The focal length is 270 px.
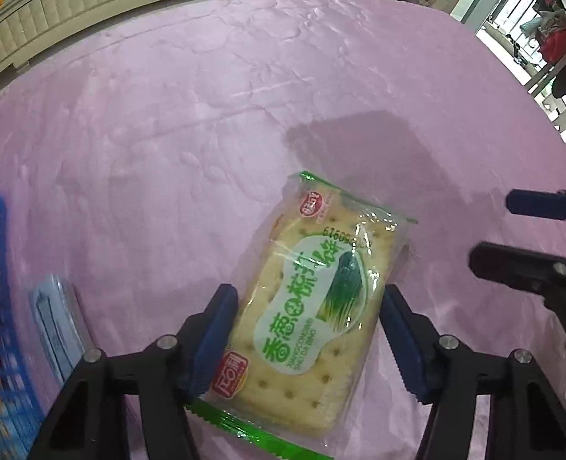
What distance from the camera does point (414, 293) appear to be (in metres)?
0.156

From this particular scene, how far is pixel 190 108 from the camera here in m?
0.179

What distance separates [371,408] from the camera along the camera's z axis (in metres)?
0.127

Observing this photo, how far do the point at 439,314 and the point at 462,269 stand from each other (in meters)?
0.041

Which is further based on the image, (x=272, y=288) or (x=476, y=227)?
(x=476, y=227)

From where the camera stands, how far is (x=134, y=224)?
146 millimetres

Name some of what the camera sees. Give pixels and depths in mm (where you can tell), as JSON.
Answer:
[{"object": "small pale-blue packet", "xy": [54, 323]}, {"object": "scallion cracker packet", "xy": [314, 304], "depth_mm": 115}]

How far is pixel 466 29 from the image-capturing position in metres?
0.369

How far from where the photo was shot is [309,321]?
0.369 ft

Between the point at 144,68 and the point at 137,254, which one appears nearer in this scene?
the point at 137,254

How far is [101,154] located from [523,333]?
363 mm

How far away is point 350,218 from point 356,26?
28.0cm

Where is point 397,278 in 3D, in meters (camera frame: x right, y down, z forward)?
(0.071, 0.031, 0.158)

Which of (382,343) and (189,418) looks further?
(382,343)

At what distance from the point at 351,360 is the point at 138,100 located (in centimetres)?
22.4

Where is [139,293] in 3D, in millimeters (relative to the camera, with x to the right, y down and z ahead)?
(-79, 36, 133)

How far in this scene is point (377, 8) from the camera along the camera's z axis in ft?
0.973

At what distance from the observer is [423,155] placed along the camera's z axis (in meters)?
0.198
